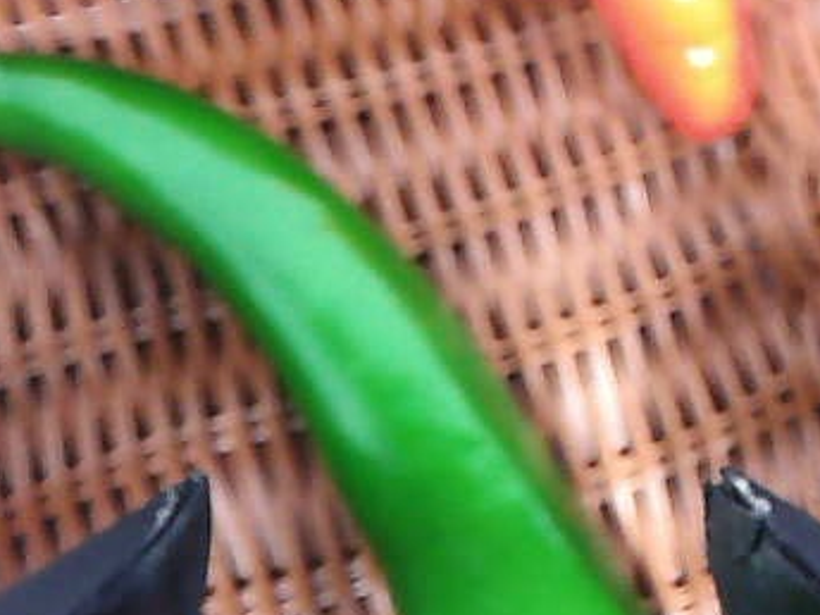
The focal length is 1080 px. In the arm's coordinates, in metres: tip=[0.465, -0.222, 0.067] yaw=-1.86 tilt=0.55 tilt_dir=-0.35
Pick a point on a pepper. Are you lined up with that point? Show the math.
Pepper: pixel (377, 420)
Spot straight below the gripper: (469, 546)
Offset right in the picture ≈ -0.012 m
Offset up in the picture ≈ 0.015 m
Picture right, in the arm's axes = (cos(yaw), sin(yaw)) = (cos(-1.86), sin(-1.86)) = (-0.285, -0.958)
Picture up, in the arm's axes = (-sin(yaw), cos(yaw)) = (0.958, -0.285)
Move = offset right × picture right + offset up × picture up = -0.012 × (-0.285, -0.958) + 0.015 × (0.958, -0.285) = (0.018, 0.007) m
New position = tip + move = (0.465, -0.222) + (0.018, 0.007) = (0.483, -0.215) m
Length of the move = √(0.018² + 0.007²) = 0.019 m
Lined up (within 0.02 m)? 0.019 < 0.02, so yes
